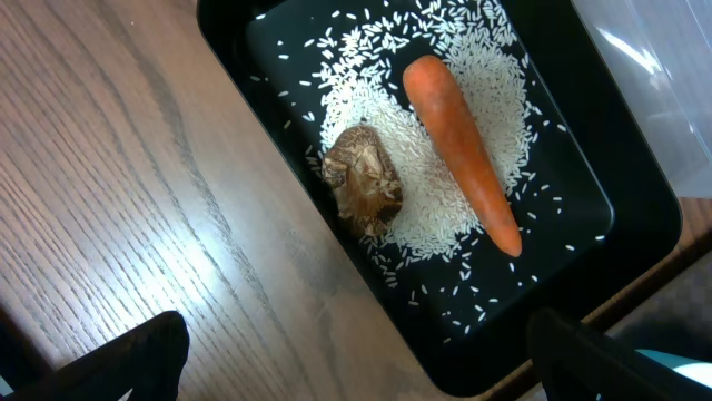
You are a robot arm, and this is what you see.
If the robot picked up the carrot, it would carry it to the black tray at column 612, row 187 by moving it to the right in the frame.
Vertical direction of the black tray at column 612, row 187 from the carrot in the frame: down
